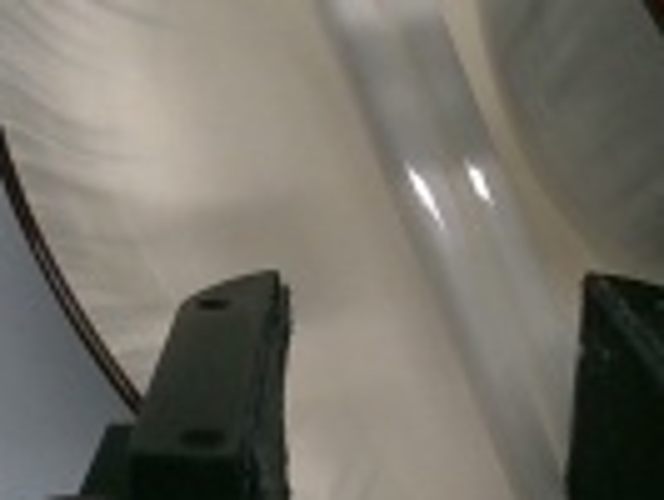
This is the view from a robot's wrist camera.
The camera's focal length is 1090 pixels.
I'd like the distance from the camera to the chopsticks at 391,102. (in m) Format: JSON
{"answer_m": 0.107}

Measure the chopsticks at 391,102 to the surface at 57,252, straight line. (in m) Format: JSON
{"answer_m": 0.037}

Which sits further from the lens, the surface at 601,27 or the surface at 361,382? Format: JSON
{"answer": "surface at 361,382"}

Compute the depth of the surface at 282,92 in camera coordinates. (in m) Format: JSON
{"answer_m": 0.152}

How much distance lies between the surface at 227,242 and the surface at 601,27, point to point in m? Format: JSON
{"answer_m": 0.062}

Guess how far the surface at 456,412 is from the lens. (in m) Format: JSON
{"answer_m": 0.141}

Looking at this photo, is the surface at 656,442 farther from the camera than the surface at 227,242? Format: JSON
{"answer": false}

